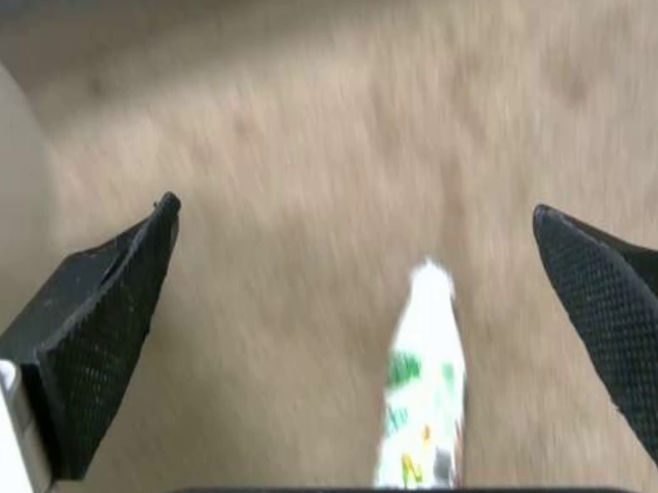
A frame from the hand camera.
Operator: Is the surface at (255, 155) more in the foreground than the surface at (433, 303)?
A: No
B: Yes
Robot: A
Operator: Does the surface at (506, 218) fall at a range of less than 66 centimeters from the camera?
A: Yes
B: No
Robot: A
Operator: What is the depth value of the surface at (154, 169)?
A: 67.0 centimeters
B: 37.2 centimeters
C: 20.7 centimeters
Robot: B
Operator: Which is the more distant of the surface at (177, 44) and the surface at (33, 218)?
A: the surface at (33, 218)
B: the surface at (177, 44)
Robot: B
